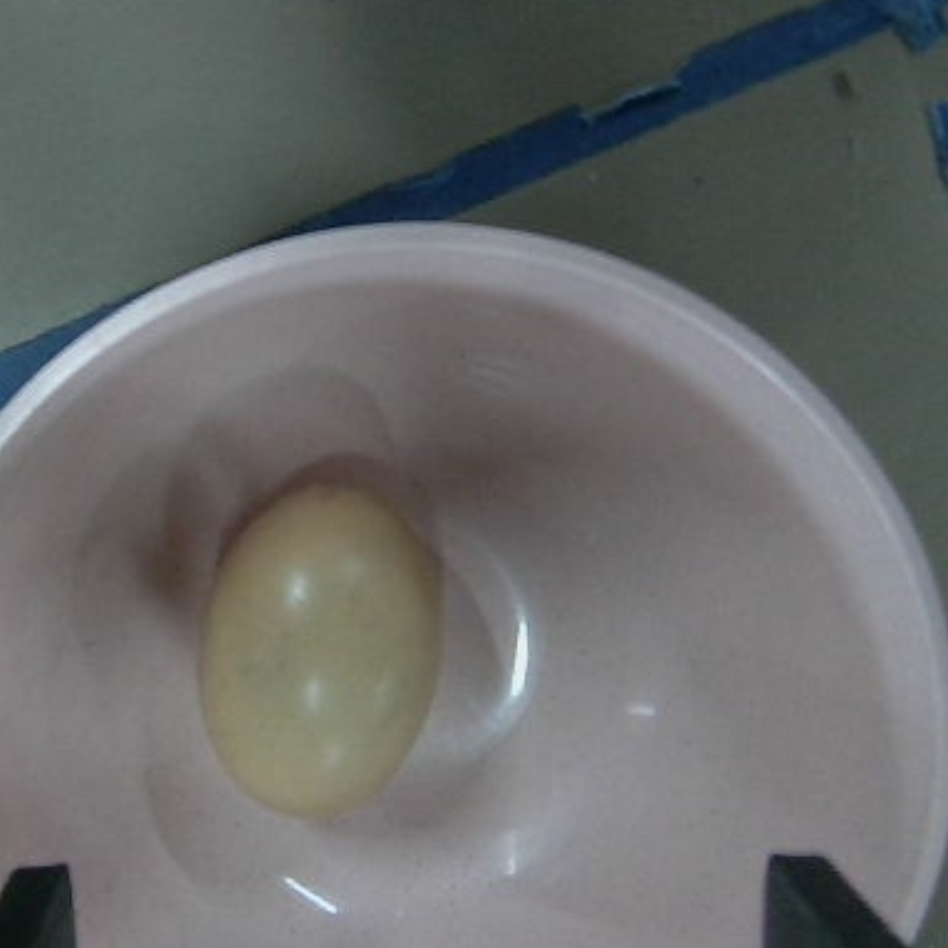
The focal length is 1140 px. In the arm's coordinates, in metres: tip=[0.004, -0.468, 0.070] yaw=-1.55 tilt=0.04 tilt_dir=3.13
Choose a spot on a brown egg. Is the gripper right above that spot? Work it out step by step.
Brown egg: at (318, 652)
Spot straight below the gripper: (393, 782)
Gap right in the image ~ -0.012 m
Gap up in the image ~ 0.024 m
Image right, in the arm's axes = (cos(yaw), sin(yaw)) = (cos(-1.55), sin(-1.55)) = (0.021, -1.000)
Image up, in the arm's axes = (-sin(yaw), cos(yaw)) = (1.000, 0.021)
Move = gap right * image right + gap up * image up = -0.012 * (0.021, -1.000) + 0.024 * (1.000, 0.021) = (0.024, 0.013) m
Target = tip + move = (0.004, -0.468) + (0.024, 0.013) = (0.028, -0.455) m
Length of the move = sqrt(0.024**2 + 0.013**2) = 0.027 m
Lined up (within 0.02 m)? 0.027 >= 0.02, so no
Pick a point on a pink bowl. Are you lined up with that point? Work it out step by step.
Pink bowl: at (711, 528)
Spot straight below the gripper: (393, 782)
Gap right in the image ~ 0.056 m
Gap up in the image ~ 0.044 m
Image right, in the arm's axes = (cos(yaw), sin(yaw)) = (cos(-1.55), sin(-1.55)) = (0.021, -1.000)
Image up, in the arm's axes = (-sin(yaw), cos(yaw)) = (1.000, 0.021)
Move = gap right * image right + gap up * image up = 0.056 * (0.021, -1.000) + 0.044 * (1.000, 0.021) = (0.045, -0.055) m
Target = tip + move = (0.004, -0.468) + (0.045, -0.055) = (0.049, -0.523) m
Length of the move = sqrt(0.045**2 + (-0.055)**2) = 0.071 m
Lined up (within 0.02 m)? 0.071 >= 0.02, so no
